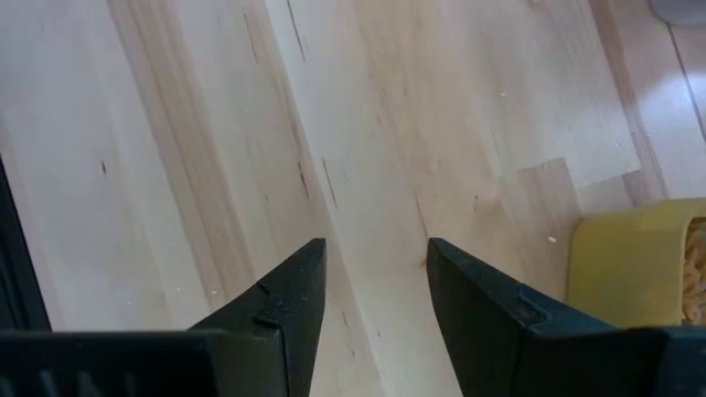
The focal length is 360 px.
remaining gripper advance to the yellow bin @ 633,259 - 1.2 inches
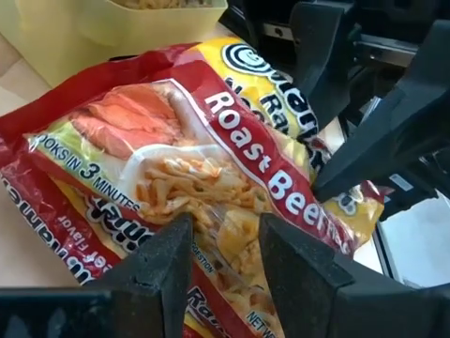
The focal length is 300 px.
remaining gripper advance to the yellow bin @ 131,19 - 2.2 inches
